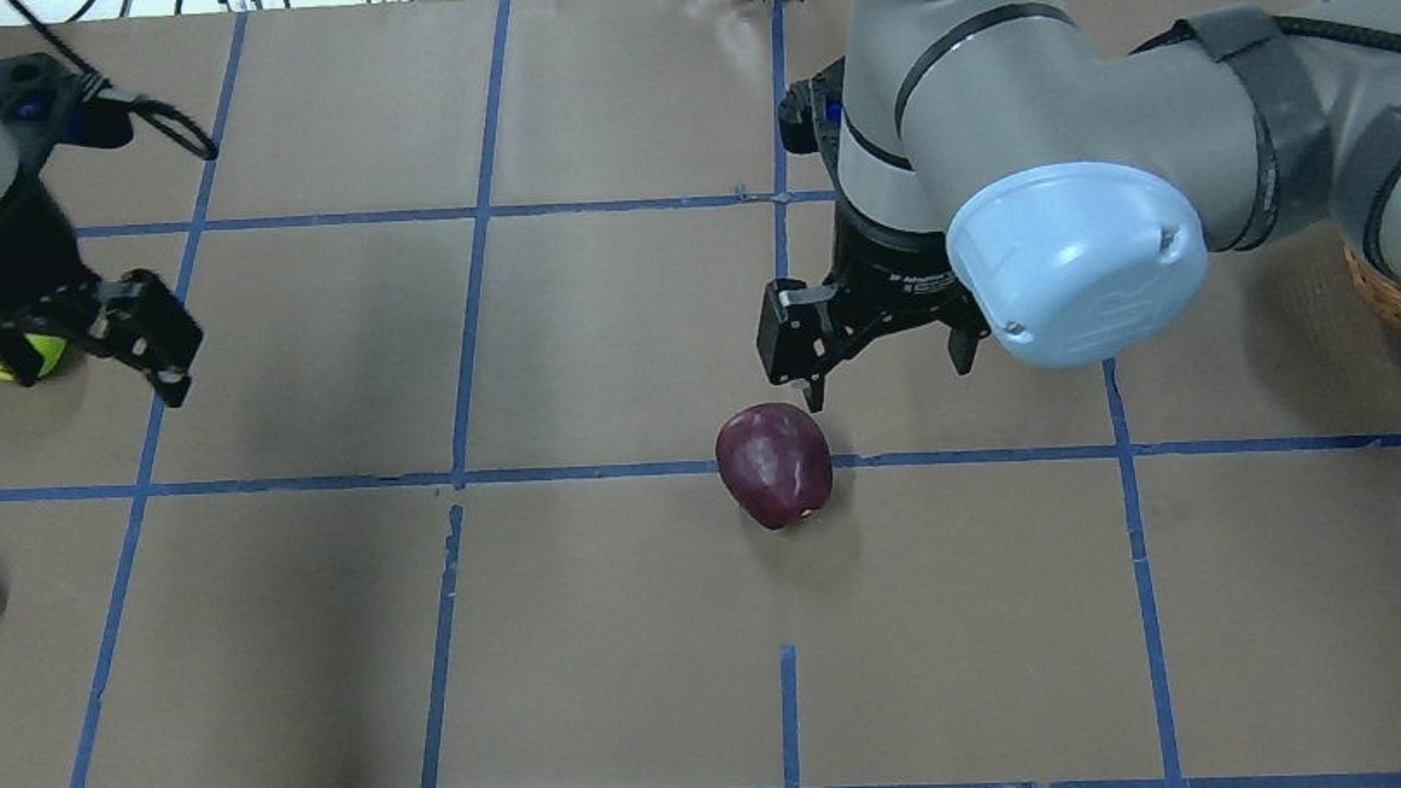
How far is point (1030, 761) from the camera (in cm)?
79.0
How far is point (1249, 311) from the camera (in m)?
0.91
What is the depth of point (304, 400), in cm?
93.6
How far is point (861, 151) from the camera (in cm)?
52.0
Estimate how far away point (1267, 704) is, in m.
0.80
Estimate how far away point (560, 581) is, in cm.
85.9
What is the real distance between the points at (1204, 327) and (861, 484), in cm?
29.0
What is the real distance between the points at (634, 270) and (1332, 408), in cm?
53.5
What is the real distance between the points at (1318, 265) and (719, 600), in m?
0.53
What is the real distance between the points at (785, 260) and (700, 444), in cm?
17.4
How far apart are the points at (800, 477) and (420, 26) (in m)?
0.59
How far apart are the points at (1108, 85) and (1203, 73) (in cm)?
3.1
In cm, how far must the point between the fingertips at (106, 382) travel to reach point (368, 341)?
25.6
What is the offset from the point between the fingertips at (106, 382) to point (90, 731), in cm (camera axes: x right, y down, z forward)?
-7.6, 23.0, 12.1
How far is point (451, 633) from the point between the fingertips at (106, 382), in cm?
27.2
